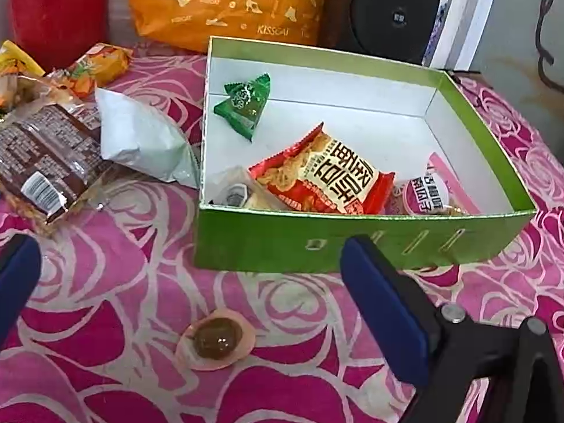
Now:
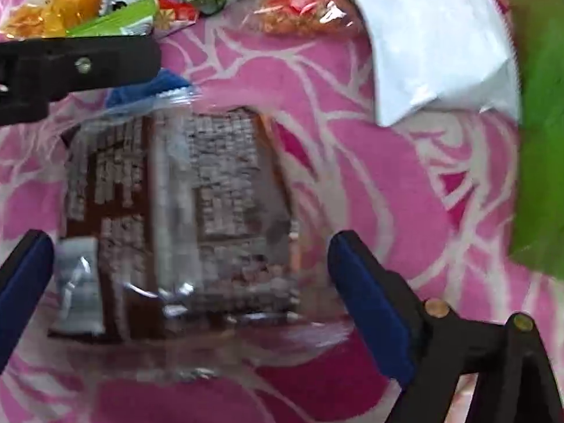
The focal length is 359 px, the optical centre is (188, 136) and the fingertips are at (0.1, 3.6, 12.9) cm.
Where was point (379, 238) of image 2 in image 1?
[96, 270]
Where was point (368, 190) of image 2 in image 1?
[90, 246]
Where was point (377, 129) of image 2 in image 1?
[95, 212]
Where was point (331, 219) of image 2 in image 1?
[66, 265]
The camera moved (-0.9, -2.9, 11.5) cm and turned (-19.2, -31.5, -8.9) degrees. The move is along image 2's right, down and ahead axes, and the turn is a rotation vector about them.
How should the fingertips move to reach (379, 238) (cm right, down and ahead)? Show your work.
In image 1: (96, 270)
Lens distortion: noticeable, but triangulation still works here
Corrected for the turn = (96, 270) rotated by (19.2, 31.5, 8.9) degrees = (290, 142)
Shift in y = 142 - 238 = -96 px
Pixels from centre = 142 - 136 = 6 px
Depth = (focal length · move down - pixels from centre · move ahead) / shift = (359 · (-2.9) - 6 · 11.5) / (-96) = (-1041.1 - 69) / (-96) = -1110.1 / (-96) = 11.6 cm
Right of the camera ≈ 7.1 cm
Down from the camera ≈ 3.8 cm
From the fingertips = (right, down, depth) - fingertips = (7.1, 3.8, 11.6) - (0.1, 3.6, 12.9) = (7.0, 0.2, -1.3) cm
Between the fingers? no
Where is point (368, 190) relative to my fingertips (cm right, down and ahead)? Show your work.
In image 1: (90, 246)
Lens distortion: too large to triangulate
Depth ≈ 12.4 cm
Right of the camera ≈ 6.9 cm
Down from the camera ≈ 2.1 cm
From the fingertips = (right, down, depth) - fingertips = (6.9, 2.1, 12.4) - (0.1, 3.6, 12.9) = (6.8, -1.5, -0.5) cm
Between the fingers? no
